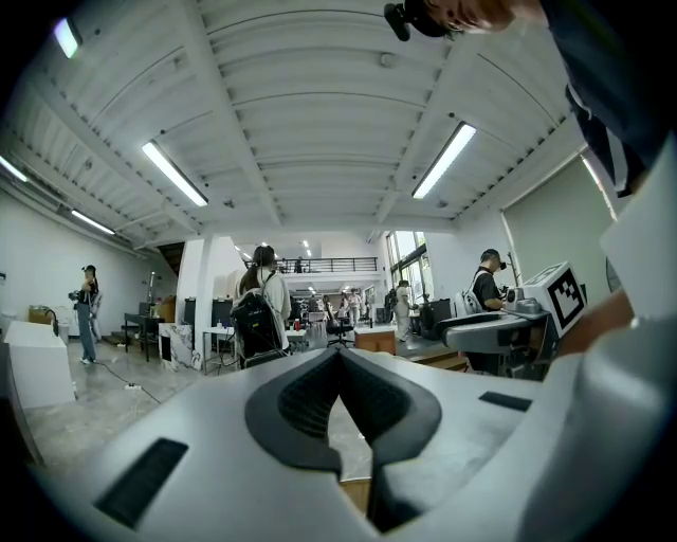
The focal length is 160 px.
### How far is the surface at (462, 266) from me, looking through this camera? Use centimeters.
314.0cm

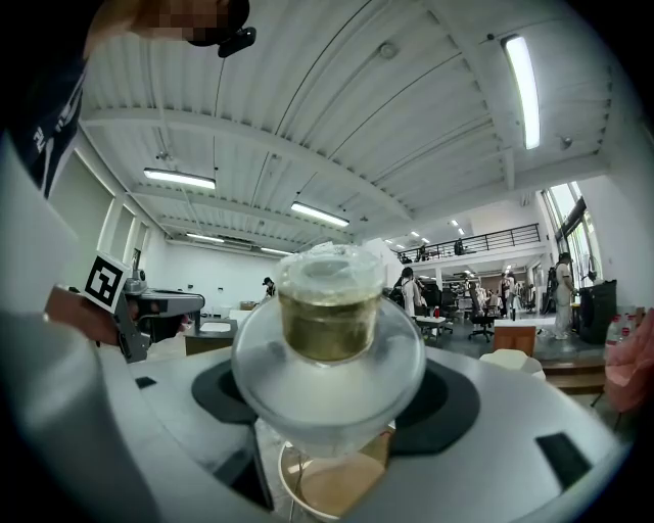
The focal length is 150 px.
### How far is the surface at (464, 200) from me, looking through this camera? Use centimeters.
209.6cm

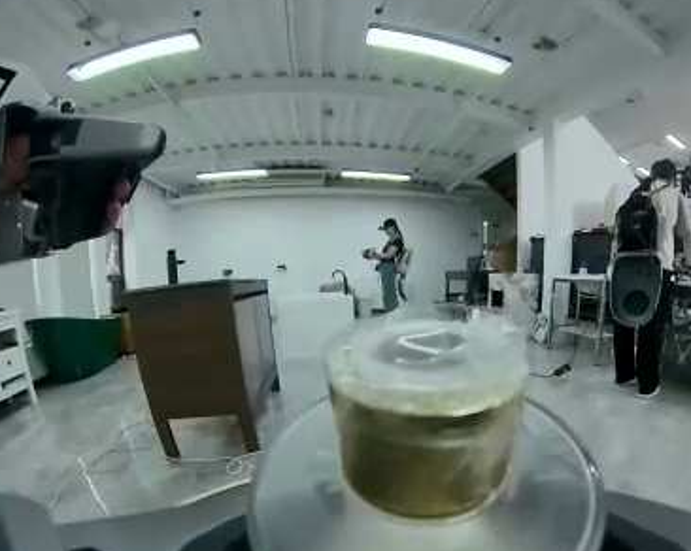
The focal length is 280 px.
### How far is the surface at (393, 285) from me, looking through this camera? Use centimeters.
413.0cm

